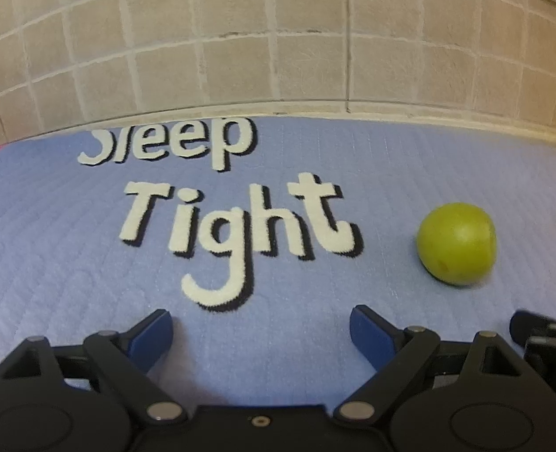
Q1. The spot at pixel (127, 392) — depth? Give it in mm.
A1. About 61 millimeters.

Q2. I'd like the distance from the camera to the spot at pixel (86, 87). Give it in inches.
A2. Approximately 12.0 inches.

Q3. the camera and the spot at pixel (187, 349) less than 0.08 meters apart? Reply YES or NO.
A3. NO

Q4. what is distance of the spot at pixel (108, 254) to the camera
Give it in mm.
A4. I'd say 177 millimeters.

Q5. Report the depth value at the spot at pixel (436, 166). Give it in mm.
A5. 267 millimeters from the camera.

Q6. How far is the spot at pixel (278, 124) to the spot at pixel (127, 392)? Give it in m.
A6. I'd say 0.278 meters.

